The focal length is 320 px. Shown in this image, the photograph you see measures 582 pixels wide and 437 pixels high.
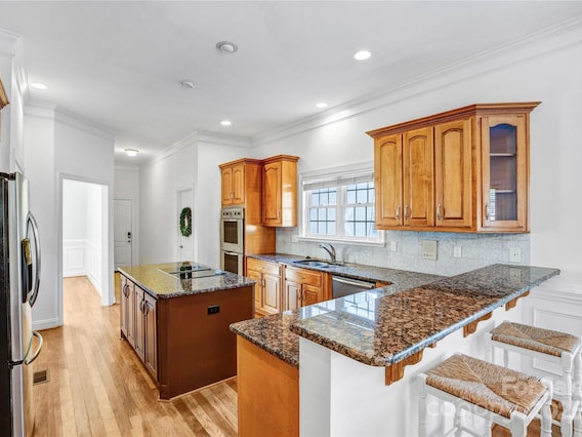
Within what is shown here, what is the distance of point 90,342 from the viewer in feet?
11.8

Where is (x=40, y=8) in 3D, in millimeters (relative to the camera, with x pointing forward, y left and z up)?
(2132, 1722, 1439)

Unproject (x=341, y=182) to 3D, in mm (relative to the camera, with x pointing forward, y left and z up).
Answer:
(4140, -648, 468)

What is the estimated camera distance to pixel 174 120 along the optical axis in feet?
15.1

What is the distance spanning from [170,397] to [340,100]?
3490mm

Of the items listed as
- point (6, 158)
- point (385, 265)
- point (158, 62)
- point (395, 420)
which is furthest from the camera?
point (385, 265)

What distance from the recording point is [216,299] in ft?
8.80

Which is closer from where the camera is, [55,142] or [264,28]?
[264,28]

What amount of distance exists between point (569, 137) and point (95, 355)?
4.65 metres

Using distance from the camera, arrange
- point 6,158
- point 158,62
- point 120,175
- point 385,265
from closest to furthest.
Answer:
point 6,158, point 158,62, point 385,265, point 120,175

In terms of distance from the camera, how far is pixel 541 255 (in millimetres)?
2579

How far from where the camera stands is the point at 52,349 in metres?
3.40

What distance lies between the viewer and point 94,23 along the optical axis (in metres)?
2.29

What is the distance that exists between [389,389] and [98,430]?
2018 millimetres

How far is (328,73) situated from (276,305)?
286 centimetres

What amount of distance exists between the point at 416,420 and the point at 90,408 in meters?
2.32

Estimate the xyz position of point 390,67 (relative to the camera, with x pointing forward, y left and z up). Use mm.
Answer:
(3034, -933, 1419)

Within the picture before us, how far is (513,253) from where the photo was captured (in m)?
2.71

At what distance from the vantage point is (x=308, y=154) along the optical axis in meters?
4.53

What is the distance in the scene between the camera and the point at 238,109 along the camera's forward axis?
4138 millimetres

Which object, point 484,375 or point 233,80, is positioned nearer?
point 484,375

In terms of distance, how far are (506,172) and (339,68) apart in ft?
5.62
